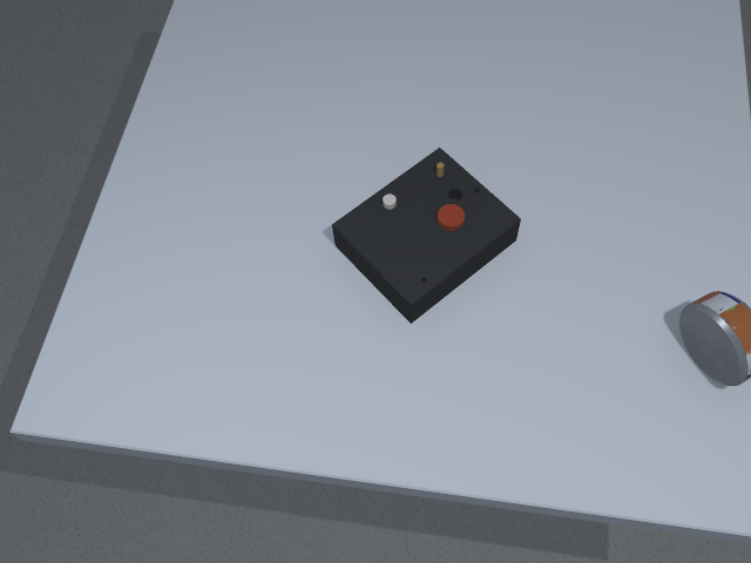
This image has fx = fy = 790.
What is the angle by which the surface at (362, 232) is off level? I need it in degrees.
0
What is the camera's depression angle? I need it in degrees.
61
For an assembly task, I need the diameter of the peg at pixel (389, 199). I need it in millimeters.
14
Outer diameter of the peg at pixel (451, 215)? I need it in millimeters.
27
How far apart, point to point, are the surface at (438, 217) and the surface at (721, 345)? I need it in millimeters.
291
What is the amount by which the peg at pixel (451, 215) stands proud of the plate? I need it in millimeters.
8
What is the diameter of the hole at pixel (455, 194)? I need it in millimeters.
15
